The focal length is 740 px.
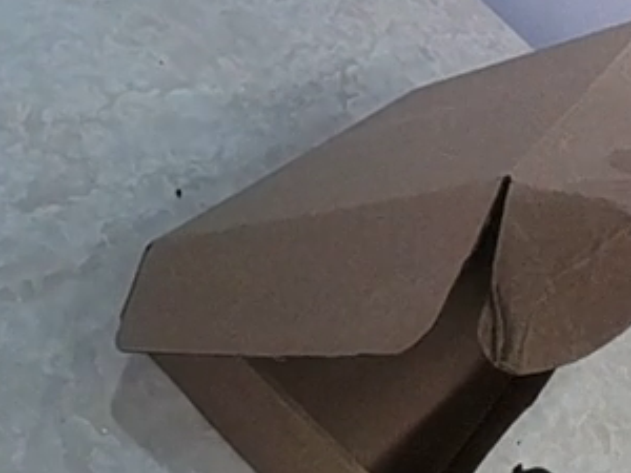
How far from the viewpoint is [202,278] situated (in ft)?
0.959

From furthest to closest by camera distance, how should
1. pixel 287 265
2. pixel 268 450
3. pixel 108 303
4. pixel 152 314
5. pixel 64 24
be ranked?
pixel 64 24, pixel 108 303, pixel 268 450, pixel 152 314, pixel 287 265

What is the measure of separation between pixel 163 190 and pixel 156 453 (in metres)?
0.168

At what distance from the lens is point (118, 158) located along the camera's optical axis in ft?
1.457

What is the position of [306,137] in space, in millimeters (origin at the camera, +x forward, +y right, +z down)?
(528, -6, -70)

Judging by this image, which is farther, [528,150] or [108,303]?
[108,303]

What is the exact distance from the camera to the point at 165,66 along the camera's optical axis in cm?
51.5

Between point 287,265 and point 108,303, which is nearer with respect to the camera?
point 287,265

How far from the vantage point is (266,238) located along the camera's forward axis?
0.273m

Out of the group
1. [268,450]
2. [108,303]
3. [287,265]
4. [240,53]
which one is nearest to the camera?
[287,265]

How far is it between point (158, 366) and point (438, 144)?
0.600 feet

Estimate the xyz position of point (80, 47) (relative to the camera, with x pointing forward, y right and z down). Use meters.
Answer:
(0.490, -0.163, -0.132)

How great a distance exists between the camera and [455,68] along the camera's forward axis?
0.681 metres

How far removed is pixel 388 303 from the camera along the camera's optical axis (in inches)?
8.84

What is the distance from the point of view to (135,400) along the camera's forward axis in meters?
0.354

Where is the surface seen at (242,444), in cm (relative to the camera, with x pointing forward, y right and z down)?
(35.3, -3.3, 10.2)

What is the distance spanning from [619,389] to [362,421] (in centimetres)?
22.4

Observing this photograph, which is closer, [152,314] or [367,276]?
[367,276]

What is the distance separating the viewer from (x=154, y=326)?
307 mm

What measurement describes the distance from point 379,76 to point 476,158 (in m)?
0.388

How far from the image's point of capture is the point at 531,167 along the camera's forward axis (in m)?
0.214

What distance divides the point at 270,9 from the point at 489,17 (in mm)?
293

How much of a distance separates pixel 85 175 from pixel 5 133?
5.7 centimetres
